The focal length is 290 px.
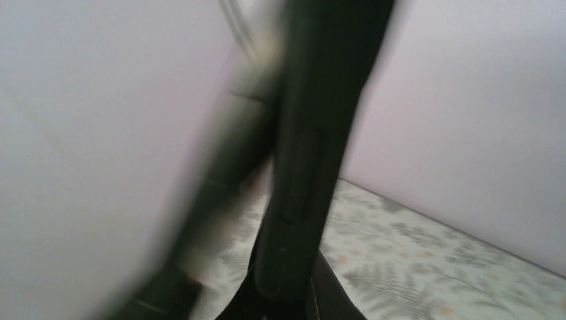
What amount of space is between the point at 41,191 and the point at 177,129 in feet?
0.897

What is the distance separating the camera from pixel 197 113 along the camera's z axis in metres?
0.662

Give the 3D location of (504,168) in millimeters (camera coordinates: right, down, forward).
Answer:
(295, 8, 379)

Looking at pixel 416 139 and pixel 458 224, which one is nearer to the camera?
pixel 416 139

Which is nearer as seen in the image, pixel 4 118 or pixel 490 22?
pixel 490 22

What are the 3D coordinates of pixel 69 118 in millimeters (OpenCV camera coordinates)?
(-396, -81, 522)

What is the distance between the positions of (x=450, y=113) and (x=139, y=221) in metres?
0.656

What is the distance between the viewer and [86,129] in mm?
543

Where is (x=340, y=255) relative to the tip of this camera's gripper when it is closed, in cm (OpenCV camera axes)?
(10.7, 14.8, 46.3)

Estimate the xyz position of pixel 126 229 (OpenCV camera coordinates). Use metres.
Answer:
(-0.358, 0.153, 0.647)

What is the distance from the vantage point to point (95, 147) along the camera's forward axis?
1.842ft

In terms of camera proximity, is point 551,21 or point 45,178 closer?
point 551,21

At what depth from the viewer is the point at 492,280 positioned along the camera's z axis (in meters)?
0.434

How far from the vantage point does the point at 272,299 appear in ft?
0.217

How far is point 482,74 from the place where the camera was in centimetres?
32.8

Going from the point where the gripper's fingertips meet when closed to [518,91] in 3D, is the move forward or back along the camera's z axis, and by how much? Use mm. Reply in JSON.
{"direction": "forward", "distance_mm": 215}

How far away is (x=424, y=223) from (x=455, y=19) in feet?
1.213

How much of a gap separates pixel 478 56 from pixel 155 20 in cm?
54.8

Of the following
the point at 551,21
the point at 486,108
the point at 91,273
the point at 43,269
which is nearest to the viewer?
the point at 551,21

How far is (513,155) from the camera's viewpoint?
36.0cm

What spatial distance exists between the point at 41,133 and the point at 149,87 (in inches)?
7.94

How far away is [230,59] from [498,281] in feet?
2.167

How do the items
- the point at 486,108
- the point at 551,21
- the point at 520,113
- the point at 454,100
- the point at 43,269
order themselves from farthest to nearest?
the point at 43,269 > the point at 454,100 > the point at 486,108 > the point at 520,113 > the point at 551,21

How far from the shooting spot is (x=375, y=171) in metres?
0.608

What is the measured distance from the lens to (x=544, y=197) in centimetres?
36.3

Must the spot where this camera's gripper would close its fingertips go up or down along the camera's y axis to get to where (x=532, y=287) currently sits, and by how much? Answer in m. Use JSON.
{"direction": "down", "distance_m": 0.146}

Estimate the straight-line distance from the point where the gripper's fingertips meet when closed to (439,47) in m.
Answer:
0.359
